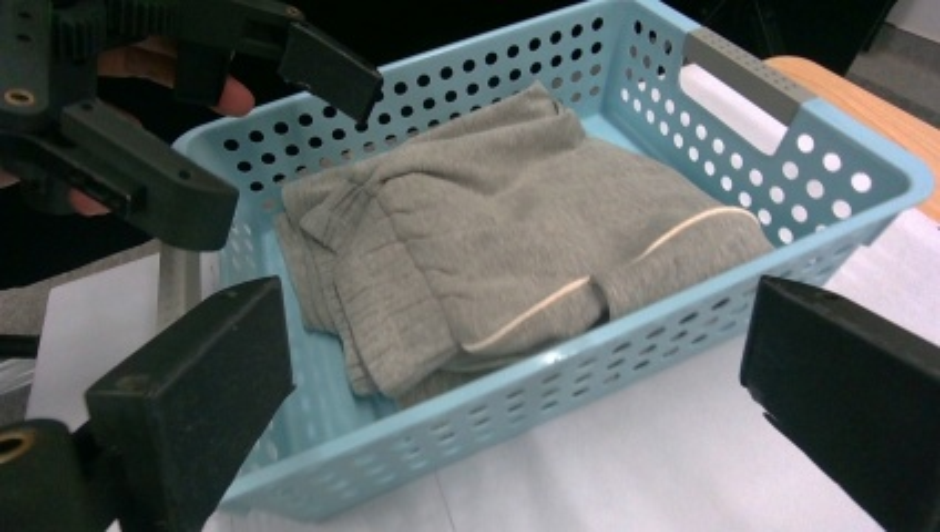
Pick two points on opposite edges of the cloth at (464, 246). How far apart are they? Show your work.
True span ≈ 22.2 cm
Opposite edges: (302, 312), (663, 166)
Span in pixels = sqrt((663 - 302)^2 + (312 - 166)^2) = 389 px
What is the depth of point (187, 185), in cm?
11.2
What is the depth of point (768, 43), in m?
1.108
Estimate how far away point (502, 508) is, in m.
0.202
